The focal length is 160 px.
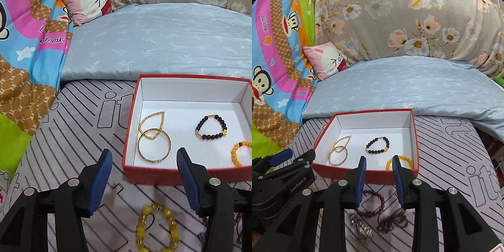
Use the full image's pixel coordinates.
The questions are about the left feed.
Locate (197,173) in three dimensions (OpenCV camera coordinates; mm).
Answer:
(40, 29, 82)

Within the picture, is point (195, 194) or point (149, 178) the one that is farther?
point (149, 178)

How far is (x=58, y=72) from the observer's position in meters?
0.389

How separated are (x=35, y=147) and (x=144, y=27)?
0.556 metres

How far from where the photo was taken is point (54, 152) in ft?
0.888

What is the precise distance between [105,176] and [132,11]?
3.041 ft

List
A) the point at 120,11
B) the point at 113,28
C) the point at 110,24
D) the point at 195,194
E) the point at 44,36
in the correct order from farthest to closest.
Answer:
the point at 120,11
the point at 110,24
the point at 113,28
the point at 44,36
the point at 195,194

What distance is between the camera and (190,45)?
1.307ft

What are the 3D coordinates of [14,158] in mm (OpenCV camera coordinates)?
(-233, 72, 267)

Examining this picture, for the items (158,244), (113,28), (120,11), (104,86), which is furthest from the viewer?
(120,11)

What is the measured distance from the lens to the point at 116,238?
6.80 inches

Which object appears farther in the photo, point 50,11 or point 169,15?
point 169,15

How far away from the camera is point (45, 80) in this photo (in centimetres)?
37.7

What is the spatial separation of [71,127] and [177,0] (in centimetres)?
100.5

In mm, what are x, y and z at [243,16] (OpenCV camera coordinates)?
(741, -688, 617)

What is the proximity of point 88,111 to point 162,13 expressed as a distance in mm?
692

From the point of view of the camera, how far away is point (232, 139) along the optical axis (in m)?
0.232

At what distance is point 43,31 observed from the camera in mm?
433

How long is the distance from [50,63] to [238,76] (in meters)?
0.495

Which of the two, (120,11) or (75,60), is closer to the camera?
(75,60)

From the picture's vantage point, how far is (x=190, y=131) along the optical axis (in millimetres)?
259

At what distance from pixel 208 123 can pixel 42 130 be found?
335 millimetres

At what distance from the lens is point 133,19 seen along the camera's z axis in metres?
0.629
